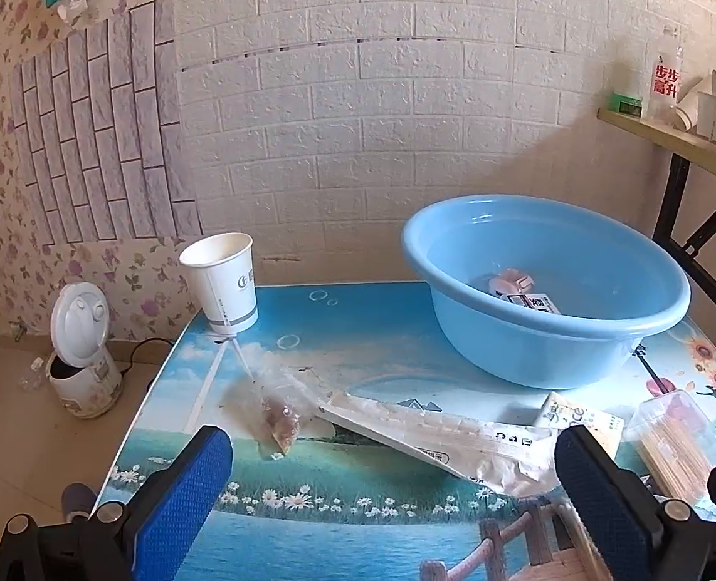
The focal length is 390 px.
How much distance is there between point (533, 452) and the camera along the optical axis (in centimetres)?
18.6

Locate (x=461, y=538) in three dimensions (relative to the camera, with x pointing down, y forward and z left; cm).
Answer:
(14.1, 18.1, -5.6)

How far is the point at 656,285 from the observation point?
0.882ft

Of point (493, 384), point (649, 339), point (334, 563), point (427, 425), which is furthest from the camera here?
point (649, 339)

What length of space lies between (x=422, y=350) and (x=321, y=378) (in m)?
0.091

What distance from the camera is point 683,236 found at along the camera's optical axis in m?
0.581

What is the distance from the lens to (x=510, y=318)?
209 millimetres

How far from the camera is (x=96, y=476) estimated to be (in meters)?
0.755

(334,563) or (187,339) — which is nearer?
(334,563)

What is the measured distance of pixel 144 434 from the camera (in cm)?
26.1

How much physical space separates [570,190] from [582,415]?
0.658 meters

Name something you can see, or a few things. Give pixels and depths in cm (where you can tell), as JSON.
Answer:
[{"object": "white rice cooker", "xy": [81, 355], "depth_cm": 81.6}, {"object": "long white packet", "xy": [445, 441], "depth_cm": 21.0}, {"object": "light blue basin", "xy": [545, 331], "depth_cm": 20.1}, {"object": "picture-printed table", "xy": [301, 551], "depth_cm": 18.2}, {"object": "small clear snack bag", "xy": [277, 416]}, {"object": "white paper cup", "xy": [221, 285], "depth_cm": 33.7}]

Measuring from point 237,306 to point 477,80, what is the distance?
0.602m

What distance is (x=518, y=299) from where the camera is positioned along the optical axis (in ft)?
1.120

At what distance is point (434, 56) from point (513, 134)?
0.219 meters

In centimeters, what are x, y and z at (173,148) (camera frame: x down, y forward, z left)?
(-32.5, 76.2, 42.2)

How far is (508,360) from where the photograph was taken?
259 millimetres

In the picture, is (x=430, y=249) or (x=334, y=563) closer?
(x=334, y=563)
